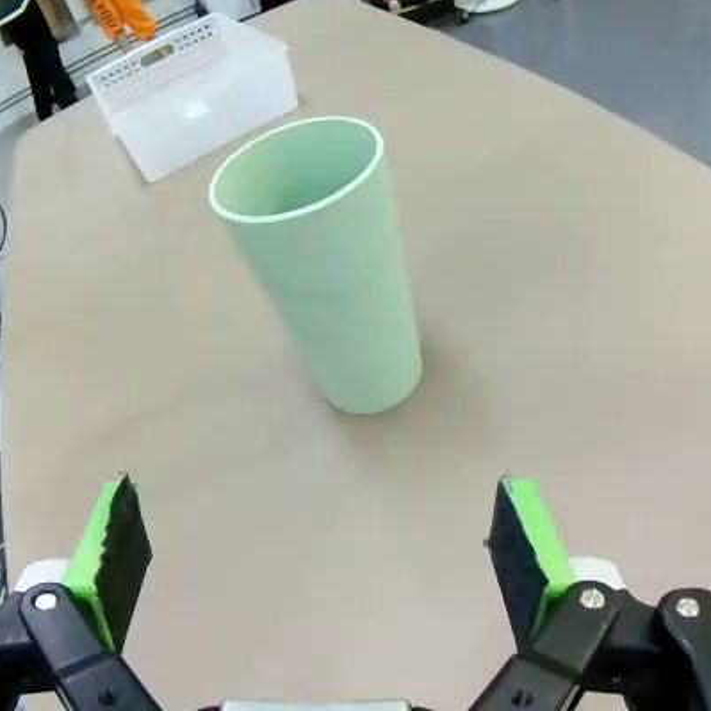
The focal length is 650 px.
Measured in 3D, the distance from the white basket at (218, 104) to the mint green cup at (350, 266) is 42.0 cm.
The width of the mint green cup is 7.0 cm.
